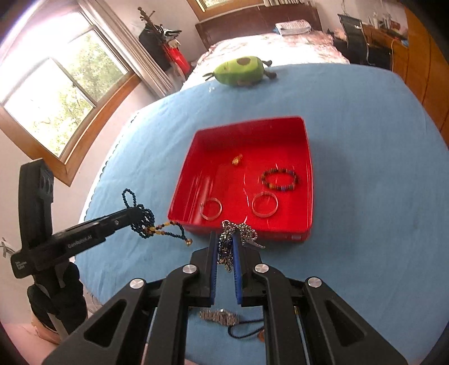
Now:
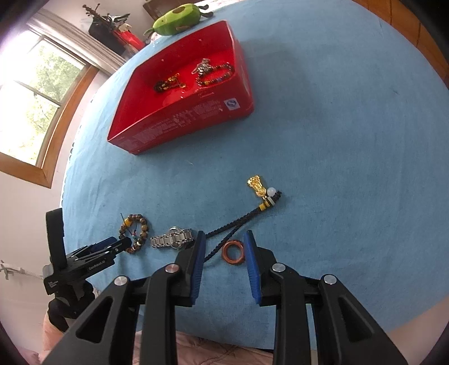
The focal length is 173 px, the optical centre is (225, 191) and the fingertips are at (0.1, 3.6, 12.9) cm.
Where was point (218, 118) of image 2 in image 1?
[280, 239]
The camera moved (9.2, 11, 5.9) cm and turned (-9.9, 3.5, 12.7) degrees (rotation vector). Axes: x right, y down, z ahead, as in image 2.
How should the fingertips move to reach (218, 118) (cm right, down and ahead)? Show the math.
In image 1: (280, 239)
Lens distortion: too large to triangulate
Depth ≈ 21.9 cm
Right of the camera ≈ -0.9 cm
Down from the camera ≈ -9.9 cm
Offset = (right, down, depth) - fingertips = (-0.9, -9.9, 21.9) - (0.1, 3.6, 12.9) = (-1.0, -13.5, 9.0) cm
Would closing now pinch that exact spot? no
